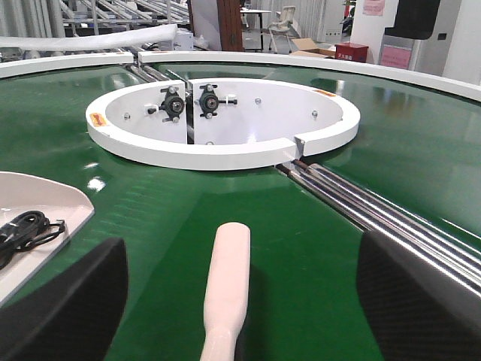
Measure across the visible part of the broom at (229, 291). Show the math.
Actual size ≈ 3.7 cm
Edges: (206, 290), (248, 293)
Apparent size = √((248 − 206)² + (293 − 290)²) = 42 px
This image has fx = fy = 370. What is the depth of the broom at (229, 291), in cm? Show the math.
Distance = focal length × actual size / apparent size = 370 × 3.7 / 42 = 32.6 cm
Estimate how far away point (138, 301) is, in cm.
38.7
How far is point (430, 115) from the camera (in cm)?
102.8
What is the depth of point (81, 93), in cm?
110.1
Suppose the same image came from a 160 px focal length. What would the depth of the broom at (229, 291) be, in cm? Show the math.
Distance = focal length × actual size / apparent size = 160 × 3.7 / 42 = 14.1 cm
